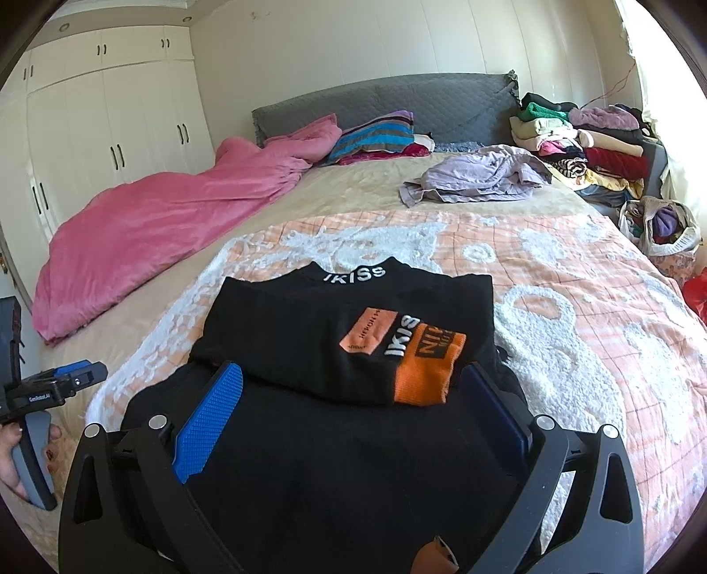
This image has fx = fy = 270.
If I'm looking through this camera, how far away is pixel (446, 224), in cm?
52.6cm

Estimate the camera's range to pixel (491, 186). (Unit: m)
0.668m

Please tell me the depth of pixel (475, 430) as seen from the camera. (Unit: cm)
17.6cm

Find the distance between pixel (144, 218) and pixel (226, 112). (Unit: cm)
228.3cm

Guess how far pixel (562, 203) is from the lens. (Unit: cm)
57.9cm

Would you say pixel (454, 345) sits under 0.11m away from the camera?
No

